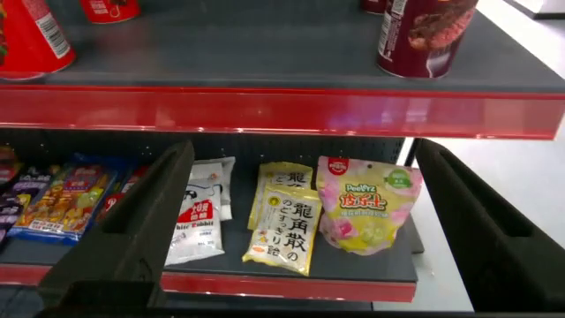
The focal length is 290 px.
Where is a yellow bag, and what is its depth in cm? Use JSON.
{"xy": [281, 246], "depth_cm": 58.5}
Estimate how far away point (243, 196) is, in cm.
69.4
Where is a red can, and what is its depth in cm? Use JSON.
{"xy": [36, 49], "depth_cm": 25.8}
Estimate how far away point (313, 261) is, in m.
0.59
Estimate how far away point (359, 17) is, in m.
0.36
